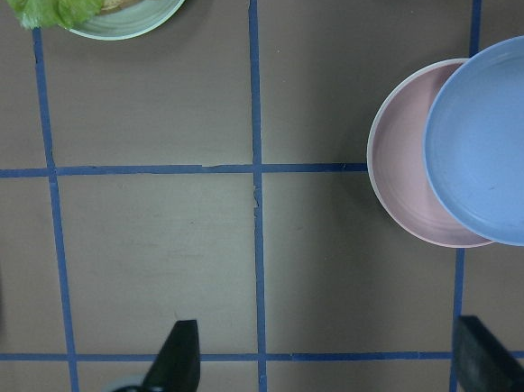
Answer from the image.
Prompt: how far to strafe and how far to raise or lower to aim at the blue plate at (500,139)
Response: right: 21.9 centimeters, then up: 6.5 centimeters

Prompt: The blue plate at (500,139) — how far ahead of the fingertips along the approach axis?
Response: 31.9 centimeters

